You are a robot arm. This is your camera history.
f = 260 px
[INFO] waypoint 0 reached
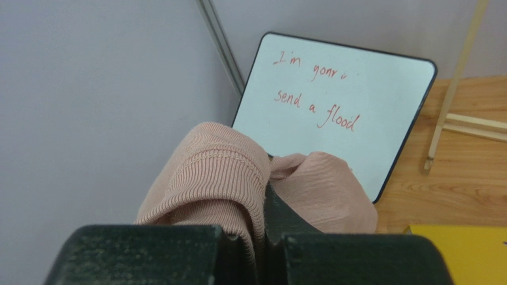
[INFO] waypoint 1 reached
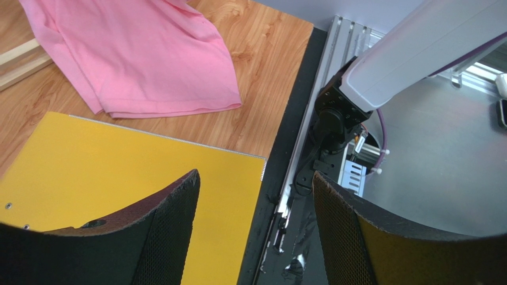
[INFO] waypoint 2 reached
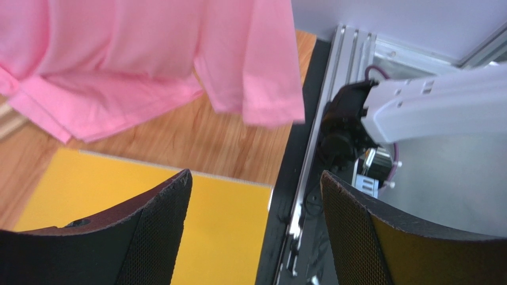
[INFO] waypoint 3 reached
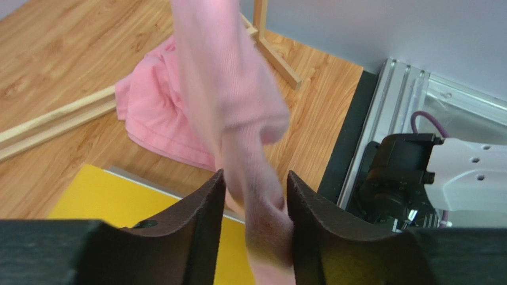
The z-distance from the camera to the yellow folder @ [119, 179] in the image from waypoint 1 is 11.1 in.
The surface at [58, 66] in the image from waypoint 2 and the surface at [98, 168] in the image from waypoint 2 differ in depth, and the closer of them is the surface at [98, 168] in the image from waypoint 2.
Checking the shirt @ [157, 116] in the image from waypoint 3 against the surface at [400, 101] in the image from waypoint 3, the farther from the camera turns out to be the surface at [400, 101] in the image from waypoint 3.
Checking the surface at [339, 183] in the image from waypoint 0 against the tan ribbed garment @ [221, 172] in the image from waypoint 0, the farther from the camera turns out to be the surface at [339, 183] in the image from waypoint 0.
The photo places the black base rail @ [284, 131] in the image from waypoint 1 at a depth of 18.1 in.
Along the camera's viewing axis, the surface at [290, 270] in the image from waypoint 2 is 14.5 in out.
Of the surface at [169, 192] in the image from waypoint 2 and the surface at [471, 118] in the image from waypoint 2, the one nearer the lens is the surface at [169, 192] in the image from waypoint 2.
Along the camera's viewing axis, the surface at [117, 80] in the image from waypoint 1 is 16.8 in out.
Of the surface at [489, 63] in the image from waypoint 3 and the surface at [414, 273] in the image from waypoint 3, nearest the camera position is the surface at [414, 273] in the image from waypoint 3.
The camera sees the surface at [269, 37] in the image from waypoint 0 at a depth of 26.6 in.
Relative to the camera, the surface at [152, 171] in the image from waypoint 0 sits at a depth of 19.7 in.
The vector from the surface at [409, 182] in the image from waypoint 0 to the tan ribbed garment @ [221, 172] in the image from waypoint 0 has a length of 22.5 in.
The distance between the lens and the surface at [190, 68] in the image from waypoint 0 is 23.9 in.
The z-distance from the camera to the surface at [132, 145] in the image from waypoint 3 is 16.5 in.
